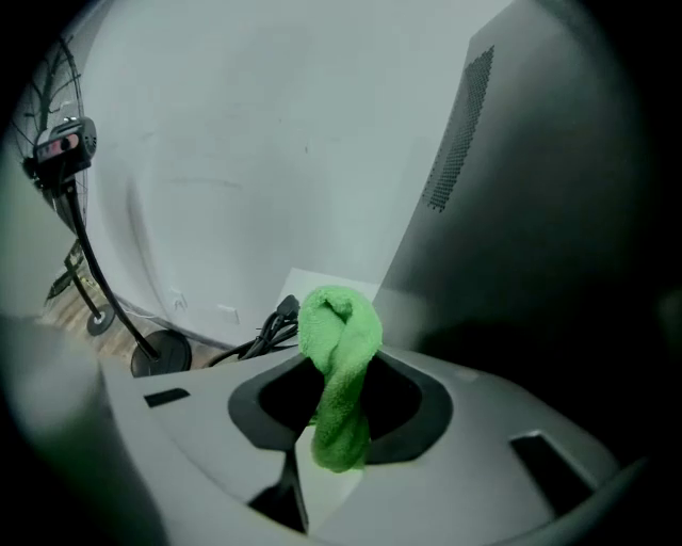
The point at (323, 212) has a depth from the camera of 40.7 cm.
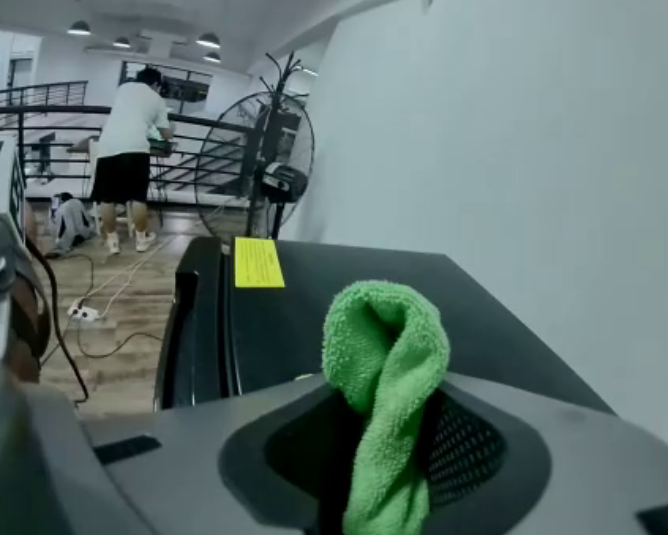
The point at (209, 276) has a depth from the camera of 19.8 cm.
